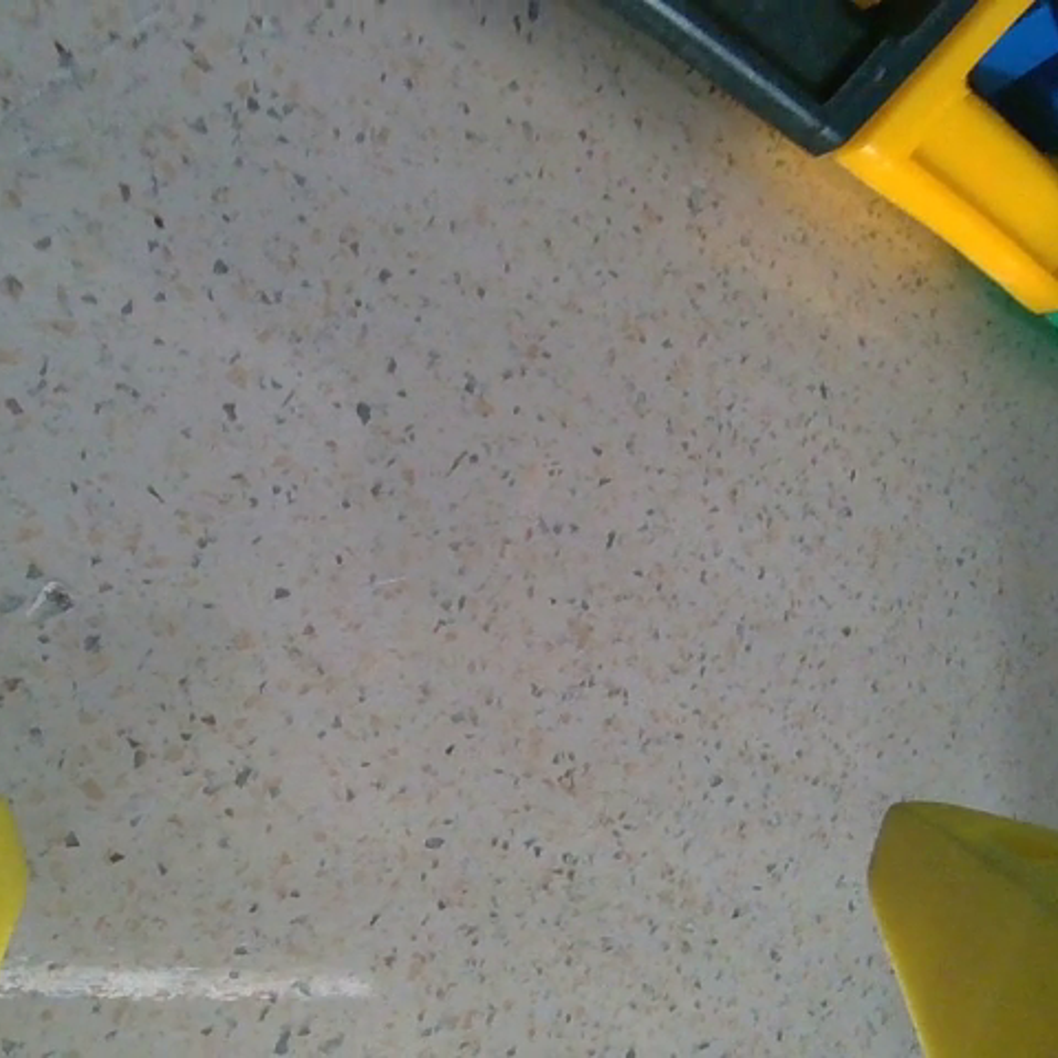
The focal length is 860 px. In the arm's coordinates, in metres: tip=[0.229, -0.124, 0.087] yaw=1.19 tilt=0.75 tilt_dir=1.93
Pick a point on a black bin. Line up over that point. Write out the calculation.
Black bin: at (807, 58)
Spot straight below the gripper: (206, 717)
Error right in the picture ~ 0.115 m
Error up in the picture ~ 0.135 m
Picture right, in the arm's axes = (cos(yaw), sin(yaw)) = (cos(1.19), sin(1.19)) = (0.372, 0.928)
Picture up, in the arm's axes = (-sin(yaw), cos(yaw)) = (-0.928, 0.372)
Move = error right * picture right + error up * picture up = 0.115 * (0.372, 0.928) + 0.135 * (-0.928, 0.372) = (-0.083, 0.157) m
New position = tip + move = (0.229, -0.124) + (-0.083, 0.157) = (0.146, 0.033) m
Length of the move = sqrt((-0.083)**2 + 0.157**2) = 0.178 m
Lined up before moving (within 0.02 m)? 0.178 >= 0.02, so no
